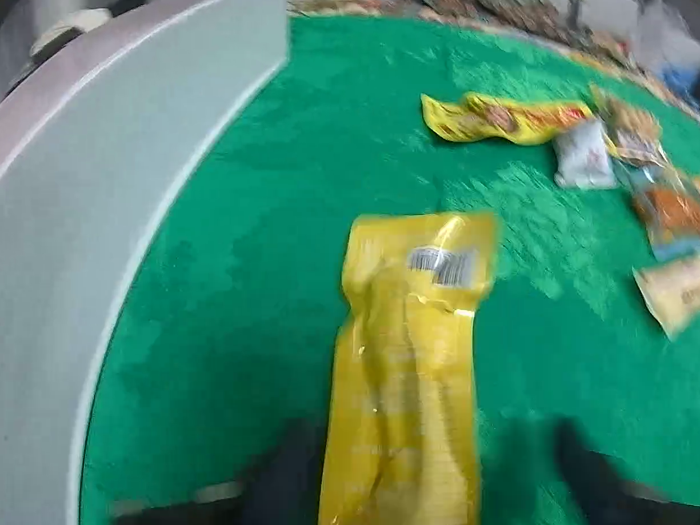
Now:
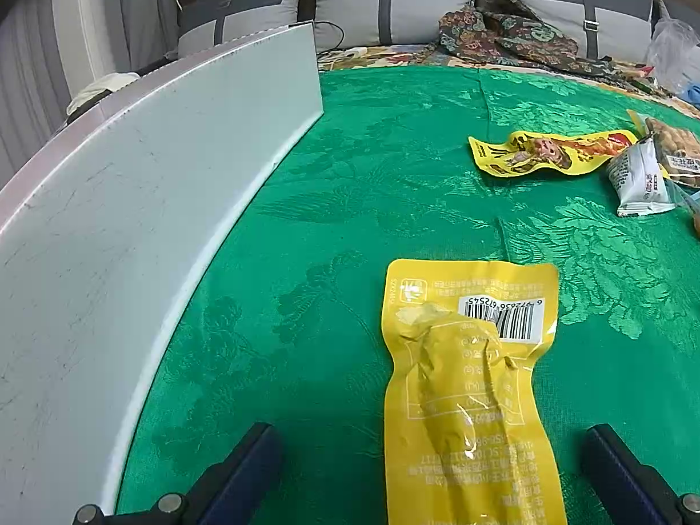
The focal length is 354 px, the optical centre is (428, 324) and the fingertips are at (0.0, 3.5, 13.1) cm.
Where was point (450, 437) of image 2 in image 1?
[380, 372]
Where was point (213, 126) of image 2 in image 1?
[178, 80]
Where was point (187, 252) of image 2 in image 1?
[150, 198]
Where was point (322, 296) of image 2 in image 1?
[272, 242]
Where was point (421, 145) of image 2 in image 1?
[377, 100]
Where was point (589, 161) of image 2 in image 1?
[539, 132]
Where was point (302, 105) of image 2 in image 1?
[266, 54]
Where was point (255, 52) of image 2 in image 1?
[226, 5]
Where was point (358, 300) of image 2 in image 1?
[304, 247]
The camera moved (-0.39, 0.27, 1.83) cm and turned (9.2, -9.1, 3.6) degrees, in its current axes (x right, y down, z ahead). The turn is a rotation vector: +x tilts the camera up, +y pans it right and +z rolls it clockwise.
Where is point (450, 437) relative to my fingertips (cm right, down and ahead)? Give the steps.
Match in image 1: (380, 372)
Lens distortion: too large to triangulate
Depth ≈ 9.8 cm
Right of the camera ≈ 0.6 cm
Down from the camera ≈ 3.3 cm
From the fingertips = (right, down, depth) - fingertips = (0.6, 3.3, 9.8) - (0.0, 3.5, 13.1) = (0.6, -0.2, -3.3) cm
Between the fingers? maybe
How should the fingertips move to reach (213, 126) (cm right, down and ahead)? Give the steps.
Match in image 1: (178, 80)
Lens distortion: too large to triangulate
Depth ≈ 14.2 cm
Right of the camera ≈ -11.6 cm
Down from the camera ≈ -10.7 cm
From the fingertips = (right, down, depth) - fingertips = (-11.6, -10.7, 14.2) - (0.0, 3.5, 13.1) = (-11.6, -14.2, 1.1) cm
Between the fingers? no
